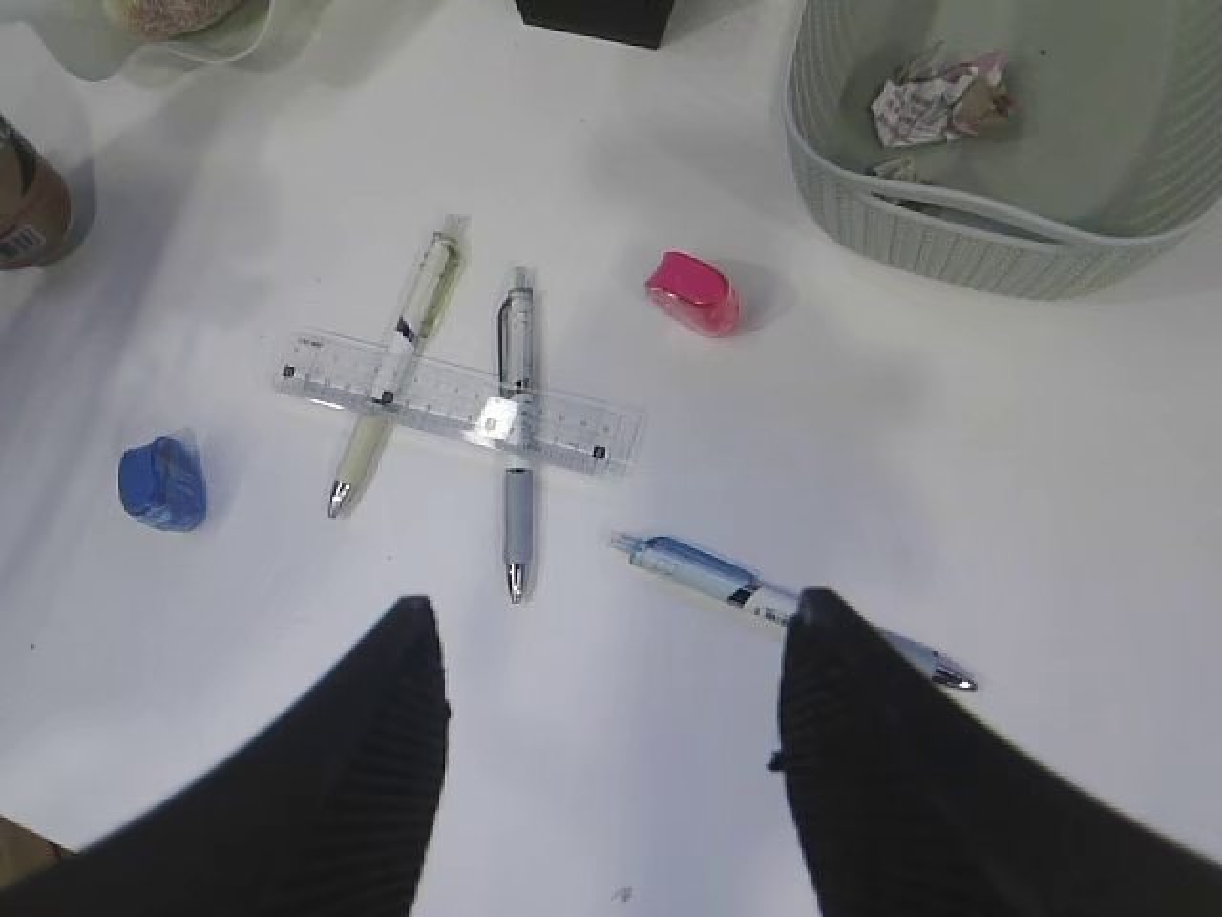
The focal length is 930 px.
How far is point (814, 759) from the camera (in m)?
0.104
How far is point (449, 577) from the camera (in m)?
0.402
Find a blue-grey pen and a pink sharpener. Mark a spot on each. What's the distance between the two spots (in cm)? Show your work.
Blue-grey pen: at (684, 564), depth ≈ 37.7 cm
Pink sharpener: at (690, 287), depth ≈ 37.8 cm
Difference across the image ≈ 11.2 cm
Depth difference = 37.8 - 37.7 = 0.1 cm
Distance = √(difference across the image² + depth difference²) = √(11.2² + 0.1²) = 11.2 cm
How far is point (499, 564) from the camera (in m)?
0.399
